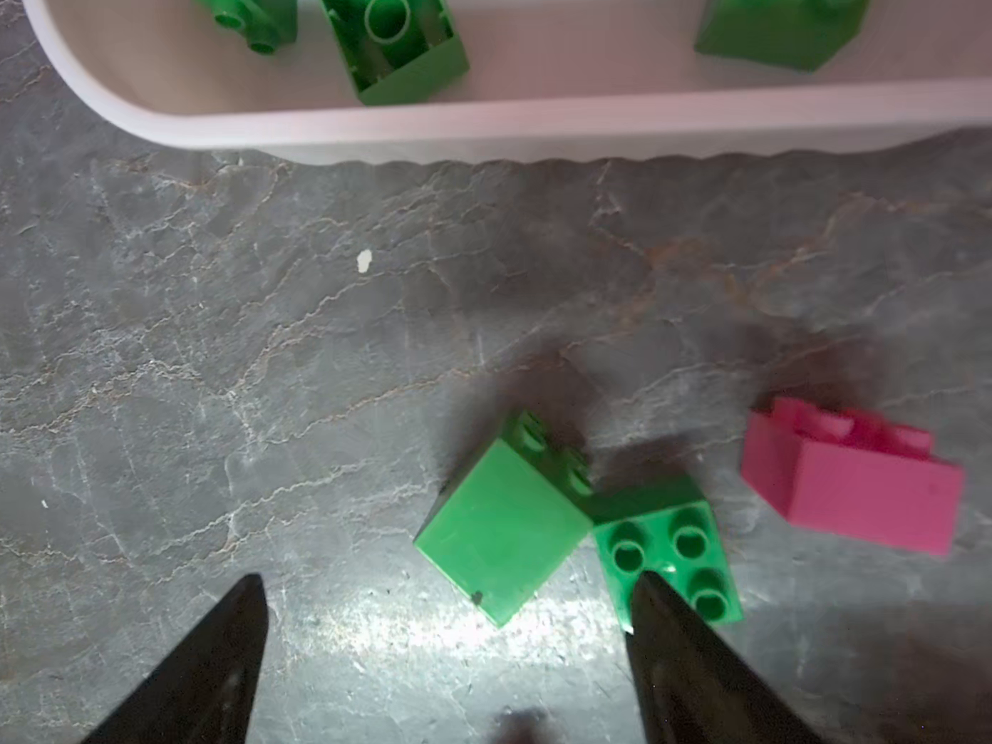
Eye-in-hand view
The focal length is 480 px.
Sweeping the tipped green brick at x=502, y=519 farther from the pink brick at x=855, y=484: fingers go on which side of the tipped green brick at x=502, y=519, left or right, in the camera view?
right

If the camera image is displayed rotated a half-turn, which side, left or right, would the pink brick at x=855, y=484 be on relative to the studs-up green brick at x=666, y=546?
left

With left and right reversed by mistake, which of the studs-up green brick at x=666, y=546 or the tipped green brick at x=502, y=519 would be picked as 'the one on the right'?
the tipped green brick

